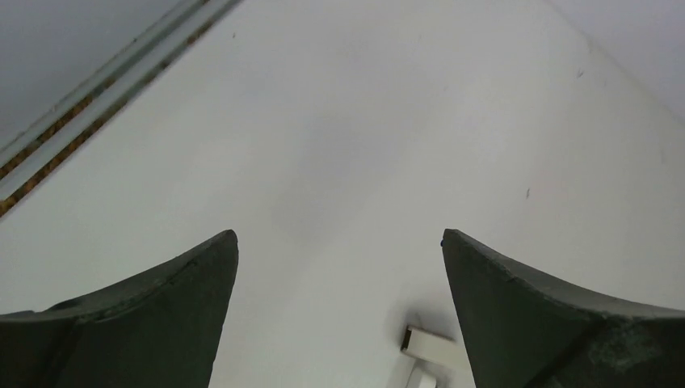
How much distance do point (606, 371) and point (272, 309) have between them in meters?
0.285

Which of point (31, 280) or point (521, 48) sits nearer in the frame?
point (31, 280)

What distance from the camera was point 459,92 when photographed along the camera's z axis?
0.432 m

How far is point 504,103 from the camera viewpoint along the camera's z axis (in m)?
0.451

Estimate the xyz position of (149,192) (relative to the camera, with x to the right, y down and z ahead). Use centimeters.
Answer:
(-17.2, -0.4, 30.4)

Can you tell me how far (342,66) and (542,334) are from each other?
0.363 metres

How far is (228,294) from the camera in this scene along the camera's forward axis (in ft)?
0.447

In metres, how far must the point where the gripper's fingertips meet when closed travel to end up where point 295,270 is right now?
0.190

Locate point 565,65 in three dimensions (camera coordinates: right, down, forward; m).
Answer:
(0.320, -0.191, 0.503)

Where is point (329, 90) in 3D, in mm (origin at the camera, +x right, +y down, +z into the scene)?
(-17, -115, 379)

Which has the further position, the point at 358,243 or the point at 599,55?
the point at 599,55

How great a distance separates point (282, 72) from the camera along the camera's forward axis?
367 millimetres

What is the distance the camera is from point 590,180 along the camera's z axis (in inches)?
18.34

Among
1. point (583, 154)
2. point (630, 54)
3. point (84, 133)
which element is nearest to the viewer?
point (84, 133)

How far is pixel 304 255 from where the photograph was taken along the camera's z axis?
332 millimetres

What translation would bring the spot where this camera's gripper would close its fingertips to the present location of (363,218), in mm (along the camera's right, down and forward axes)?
(21, 5, 208)

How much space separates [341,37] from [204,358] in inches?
14.66

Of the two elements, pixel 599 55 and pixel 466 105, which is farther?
pixel 599 55

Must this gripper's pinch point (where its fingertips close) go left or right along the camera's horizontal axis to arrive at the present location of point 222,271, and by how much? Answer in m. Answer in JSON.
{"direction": "left", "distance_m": 0.043}

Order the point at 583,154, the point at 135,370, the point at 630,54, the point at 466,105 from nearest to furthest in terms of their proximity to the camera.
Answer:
the point at 135,370 < the point at 466,105 < the point at 583,154 < the point at 630,54

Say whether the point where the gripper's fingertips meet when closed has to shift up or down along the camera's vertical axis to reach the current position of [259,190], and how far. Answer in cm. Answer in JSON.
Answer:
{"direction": "up", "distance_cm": 2.4}

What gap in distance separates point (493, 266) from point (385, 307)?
10.21 inches

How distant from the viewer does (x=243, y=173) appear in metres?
0.332

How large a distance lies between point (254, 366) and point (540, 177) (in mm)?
395

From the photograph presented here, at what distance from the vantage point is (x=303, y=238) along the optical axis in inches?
13.20

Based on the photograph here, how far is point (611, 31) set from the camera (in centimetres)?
51.0

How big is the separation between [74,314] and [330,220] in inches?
11.31
